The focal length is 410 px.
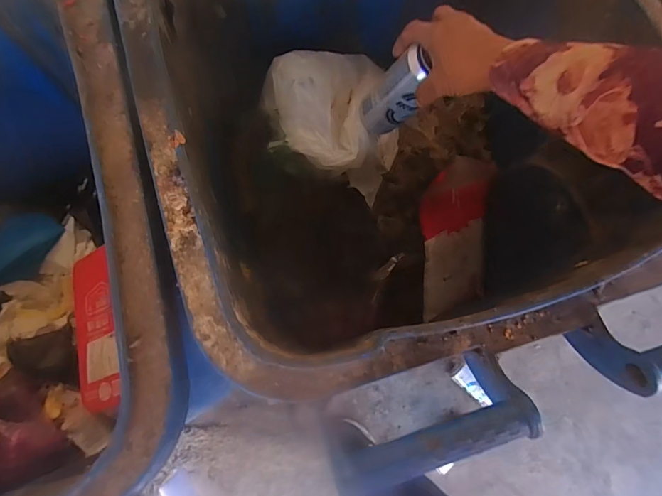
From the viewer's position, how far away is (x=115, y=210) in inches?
14.00

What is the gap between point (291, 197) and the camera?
78.1 centimetres

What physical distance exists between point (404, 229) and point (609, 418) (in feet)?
3.151

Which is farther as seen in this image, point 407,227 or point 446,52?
point 407,227

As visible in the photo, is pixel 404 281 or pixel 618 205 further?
pixel 404 281

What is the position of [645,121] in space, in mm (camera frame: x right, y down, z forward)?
(214, -87, 284)

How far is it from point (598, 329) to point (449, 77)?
0.274m

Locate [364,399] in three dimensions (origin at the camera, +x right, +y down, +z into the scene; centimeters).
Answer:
(9.7, 44.3, 121.0)

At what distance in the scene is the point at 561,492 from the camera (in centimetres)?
120.1

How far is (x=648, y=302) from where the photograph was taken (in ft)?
4.113

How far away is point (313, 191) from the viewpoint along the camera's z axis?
0.766 meters

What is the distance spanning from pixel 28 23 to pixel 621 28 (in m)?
0.719

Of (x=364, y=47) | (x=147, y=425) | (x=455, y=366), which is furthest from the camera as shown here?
(x=455, y=366)

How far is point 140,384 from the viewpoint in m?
0.314

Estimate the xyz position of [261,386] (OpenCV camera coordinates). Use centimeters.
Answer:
(-5.4, 10.7, 31.9)

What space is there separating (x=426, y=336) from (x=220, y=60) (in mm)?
548

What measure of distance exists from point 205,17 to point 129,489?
602mm

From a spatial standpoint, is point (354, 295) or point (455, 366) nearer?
point (354, 295)

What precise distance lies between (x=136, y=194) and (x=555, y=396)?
1.338 meters

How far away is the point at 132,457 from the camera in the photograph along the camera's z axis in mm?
302

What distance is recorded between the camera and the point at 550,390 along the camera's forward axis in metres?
1.269

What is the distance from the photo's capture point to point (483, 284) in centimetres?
88.1

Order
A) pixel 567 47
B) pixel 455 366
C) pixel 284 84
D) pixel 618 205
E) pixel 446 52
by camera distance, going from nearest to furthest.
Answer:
1. pixel 567 47
2. pixel 446 52
3. pixel 618 205
4. pixel 284 84
5. pixel 455 366
